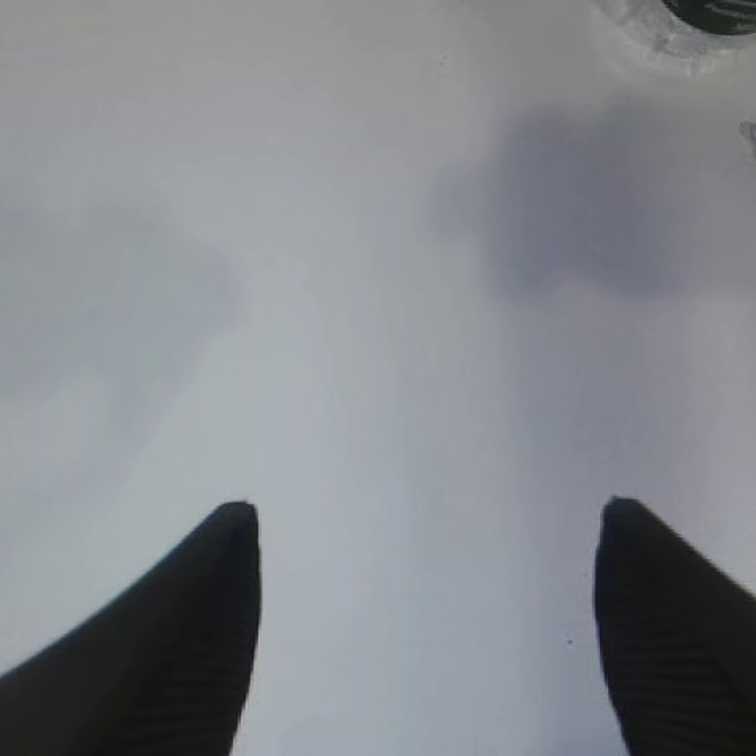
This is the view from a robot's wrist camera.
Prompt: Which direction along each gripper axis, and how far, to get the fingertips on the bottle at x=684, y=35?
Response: 0.097 meters right, 0.078 meters up and 0.211 meters forward

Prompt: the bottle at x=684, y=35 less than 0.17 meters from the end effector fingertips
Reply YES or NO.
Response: NO

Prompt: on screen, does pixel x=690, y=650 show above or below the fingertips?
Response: below

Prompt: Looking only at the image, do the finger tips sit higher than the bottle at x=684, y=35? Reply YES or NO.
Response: NO

